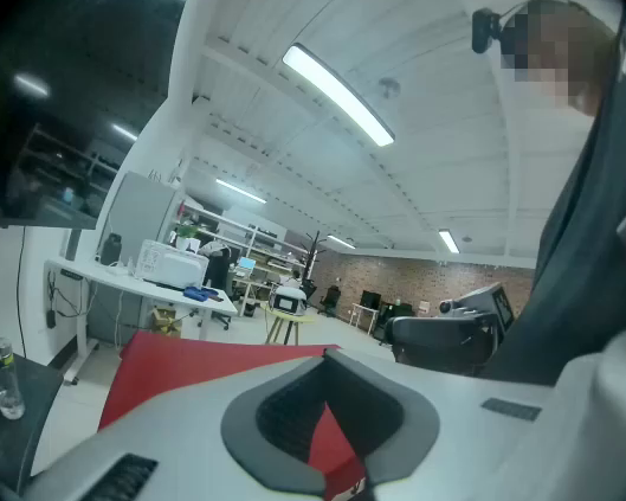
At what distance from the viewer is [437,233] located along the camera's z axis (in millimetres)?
3648

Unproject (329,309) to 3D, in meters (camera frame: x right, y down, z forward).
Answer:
(0.534, 1.940, 5.625)

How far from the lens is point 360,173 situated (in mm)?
2733

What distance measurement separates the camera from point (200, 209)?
3.827 m

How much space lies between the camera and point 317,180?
130.67 inches

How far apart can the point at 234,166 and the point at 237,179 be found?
598 mm

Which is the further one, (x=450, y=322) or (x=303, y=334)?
(x=303, y=334)

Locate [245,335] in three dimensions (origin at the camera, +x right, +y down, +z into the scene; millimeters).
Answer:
(-1039, 1277, 2457)

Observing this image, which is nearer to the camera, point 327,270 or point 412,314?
point 412,314

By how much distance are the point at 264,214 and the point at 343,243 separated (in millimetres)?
2503

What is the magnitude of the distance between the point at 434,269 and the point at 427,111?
3958 mm

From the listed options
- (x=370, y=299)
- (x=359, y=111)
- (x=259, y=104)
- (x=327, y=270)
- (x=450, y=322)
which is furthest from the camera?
(x=327, y=270)

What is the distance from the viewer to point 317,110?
5.652ft

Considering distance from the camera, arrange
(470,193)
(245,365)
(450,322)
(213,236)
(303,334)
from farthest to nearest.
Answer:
(213,236)
(303,334)
(470,193)
(245,365)
(450,322)

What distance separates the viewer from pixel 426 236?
12.092 feet

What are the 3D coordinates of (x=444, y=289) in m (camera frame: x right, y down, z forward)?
(3.282, 0.936, 3.753)

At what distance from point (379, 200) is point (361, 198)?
358mm

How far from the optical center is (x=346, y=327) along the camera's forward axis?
183.83 inches

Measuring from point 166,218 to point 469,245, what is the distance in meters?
5.487

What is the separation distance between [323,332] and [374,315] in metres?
1.736

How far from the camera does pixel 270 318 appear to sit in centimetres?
369.0

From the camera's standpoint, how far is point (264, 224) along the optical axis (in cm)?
526.0

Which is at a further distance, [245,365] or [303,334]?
[303,334]
